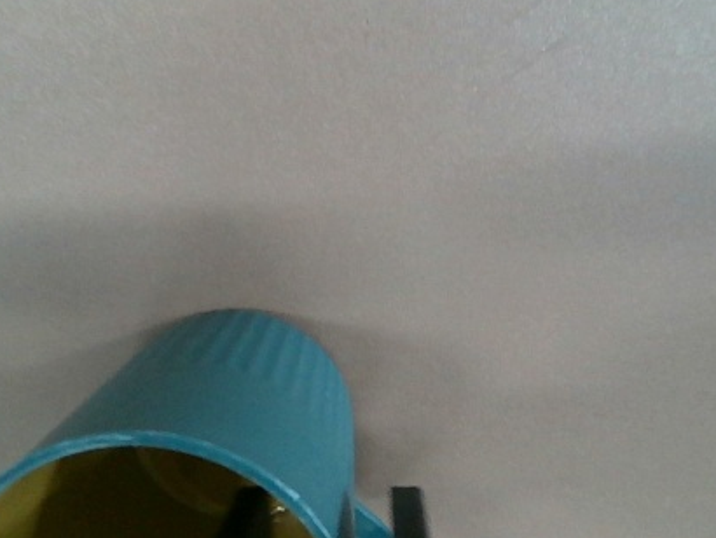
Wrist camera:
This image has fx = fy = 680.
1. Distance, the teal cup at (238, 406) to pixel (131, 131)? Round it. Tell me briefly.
The straight-line distance between the teal cup at (238, 406) and pixel (131, 131) is 0.10 m.
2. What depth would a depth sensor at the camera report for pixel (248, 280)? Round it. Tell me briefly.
Pixel (248, 280) has a depth from the camera of 0.21 m.
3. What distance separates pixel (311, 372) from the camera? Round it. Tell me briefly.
Pixel (311, 372) sits 0.19 m from the camera.
